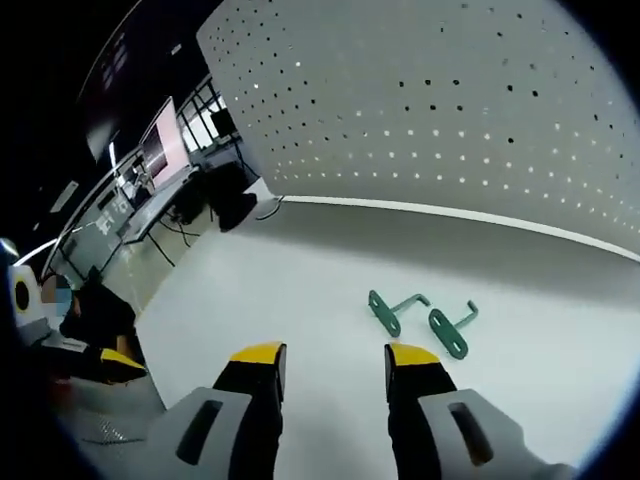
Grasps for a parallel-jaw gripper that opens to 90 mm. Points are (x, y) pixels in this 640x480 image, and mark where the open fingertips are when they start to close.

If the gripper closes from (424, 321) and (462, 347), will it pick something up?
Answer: No

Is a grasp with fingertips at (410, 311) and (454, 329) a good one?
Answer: No

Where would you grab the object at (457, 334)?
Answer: [[430, 349], [460, 326]]

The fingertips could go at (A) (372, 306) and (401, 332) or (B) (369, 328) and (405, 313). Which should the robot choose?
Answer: B

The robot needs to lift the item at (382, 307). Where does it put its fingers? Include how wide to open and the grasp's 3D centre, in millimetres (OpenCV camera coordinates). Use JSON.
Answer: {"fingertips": [[370, 328], [400, 307]], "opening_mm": 30, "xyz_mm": [43, 59, 161]}

